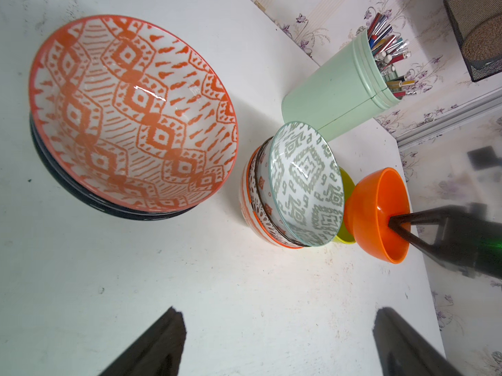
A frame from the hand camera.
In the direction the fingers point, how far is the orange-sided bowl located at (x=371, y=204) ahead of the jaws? About 16.9 cm.
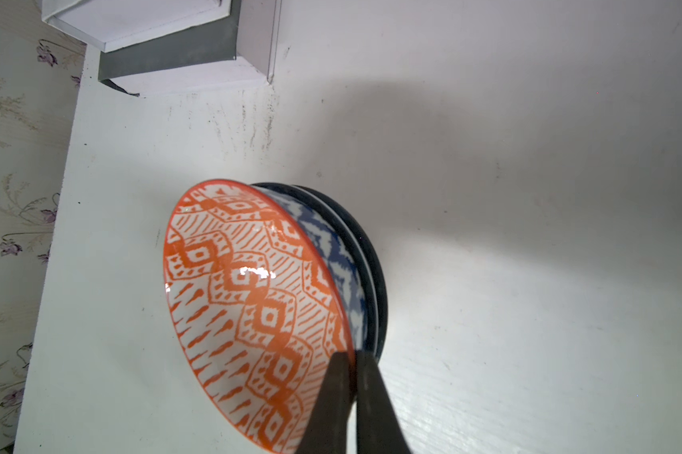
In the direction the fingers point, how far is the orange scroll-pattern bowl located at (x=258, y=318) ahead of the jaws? About 5.1 cm.
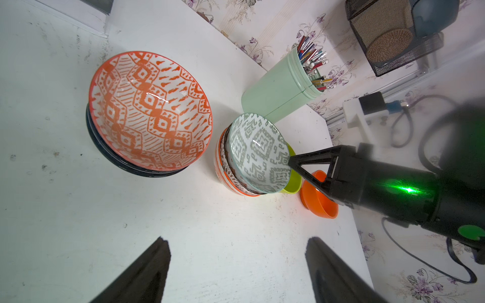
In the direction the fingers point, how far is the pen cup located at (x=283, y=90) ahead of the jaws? About 28.7 cm.
